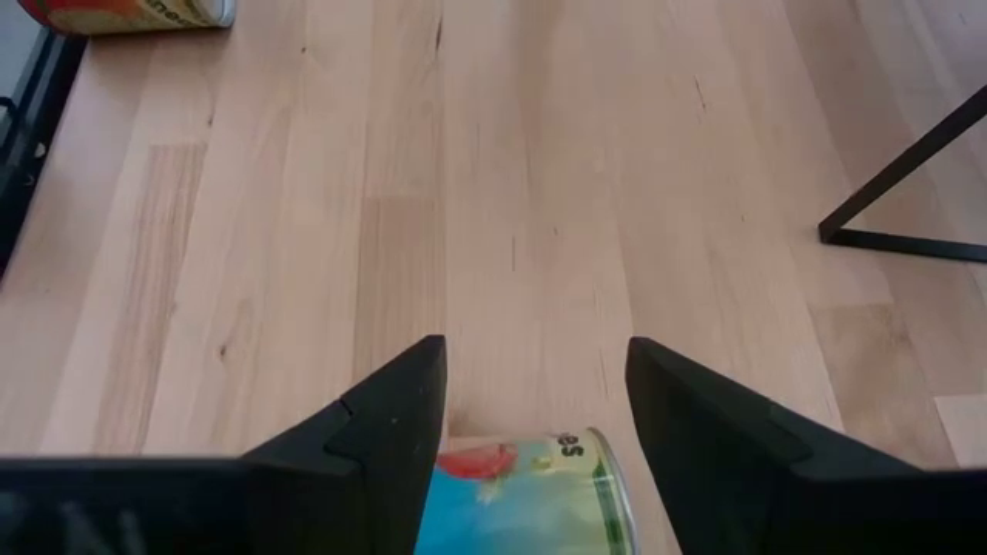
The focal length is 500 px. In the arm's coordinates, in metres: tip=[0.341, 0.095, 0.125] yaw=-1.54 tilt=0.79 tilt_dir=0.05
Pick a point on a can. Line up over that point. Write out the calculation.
Can: at (526, 495)
Where the gripper would land: (519, 440)
Error right in the picture ≈ 0.000 m
Error up in the picture ≈ -0.025 m
Picture right, in the arm's axes = (cos(yaw), sin(yaw)) = (cos(-1.54), sin(-1.54)) = (0.031, -1.000)
Picture up, in the arm's axes = (-sin(yaw), cos(yaw)) = (1.000, 0.031)
Move = error right * picture right + error up * picture up = 0.000 * (0.031, -1.000) + (-0.025) * (1.000, 0.031) = (-0.025, -0.001) m
Target = tip + move = (0.341, 0.095) + (-0.025, -0.001) = (0.316, 0.094) m
Distance to move = sqrt((-0.025)^2 + (-0.001)^2) = 0.025 m
Already lined up (within 0.02 m)? 0.025 >= 0.02, so no
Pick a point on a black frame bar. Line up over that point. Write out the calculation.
Black frame bar: at (879, 239)
Where the gripper would land: (519, 440)
Error right in the picture ≈ 0.201 m
Error up in the picture ≈ 0.106 m
Picture right, in the arm's axes = (cos(yaw), sin(yaw)) = (cos(-1.54), sin(-1.54)) = (0.031, -1.000)
Picture up, in the arm's axes = (-sin(yaw), cos(yaw)) = (1.000, 0.031)
Move = error right * picture right + error up * picture up = 0.201 * (0.031, -1.000) + 0.106 * (1.000, 0.031) = (0.112, -0.198) m
Target = tip + move = (0.341, 0.095) + (0.112, -0.198) = (0.453, -0.103) m
Distance to move = sqrt(0.112^2 + (-0.198)^2) = 0.227 m
Already lined up (within 0.02 m)? 0.227 >= 0.02, so no
